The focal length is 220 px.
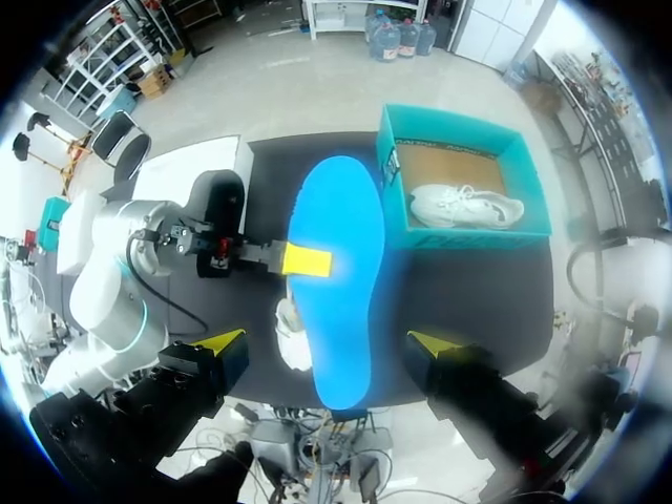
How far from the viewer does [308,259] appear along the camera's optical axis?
18.2cm

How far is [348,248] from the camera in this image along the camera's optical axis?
19.4cm

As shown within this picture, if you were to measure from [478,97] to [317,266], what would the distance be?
2.47 metres

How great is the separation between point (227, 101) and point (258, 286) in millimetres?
1938

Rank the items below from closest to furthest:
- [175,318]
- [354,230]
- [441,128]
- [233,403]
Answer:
1. [354,230]
2. [441,128]
3. [175,318]
4. [233,403]

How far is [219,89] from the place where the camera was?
5.111 ft

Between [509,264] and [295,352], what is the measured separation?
59.4 cm

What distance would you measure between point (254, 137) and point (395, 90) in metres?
1.21

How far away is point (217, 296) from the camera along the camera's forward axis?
49.6 centimetres

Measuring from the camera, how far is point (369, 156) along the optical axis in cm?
52.6

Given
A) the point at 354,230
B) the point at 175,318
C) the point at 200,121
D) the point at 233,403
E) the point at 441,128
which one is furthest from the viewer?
the point at 200,121

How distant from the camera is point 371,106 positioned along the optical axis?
4.627 feet

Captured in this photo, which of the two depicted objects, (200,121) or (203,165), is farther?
(200,121)

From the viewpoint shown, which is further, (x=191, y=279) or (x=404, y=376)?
(x=191, y=279)

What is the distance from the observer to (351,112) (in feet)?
4.62

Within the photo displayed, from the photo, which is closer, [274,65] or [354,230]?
[354,230]

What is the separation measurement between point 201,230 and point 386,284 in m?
0.40

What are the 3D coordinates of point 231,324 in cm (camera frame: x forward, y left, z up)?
(48.4, 23.8, -17.5)

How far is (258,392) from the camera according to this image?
45.6 cm

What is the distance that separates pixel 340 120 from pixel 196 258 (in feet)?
5.17

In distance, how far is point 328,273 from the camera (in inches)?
7.40

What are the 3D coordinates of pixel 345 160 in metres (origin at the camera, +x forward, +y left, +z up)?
(0.200, -0.016, 0.090)

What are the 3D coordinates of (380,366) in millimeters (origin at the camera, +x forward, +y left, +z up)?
(453, -118, -261)
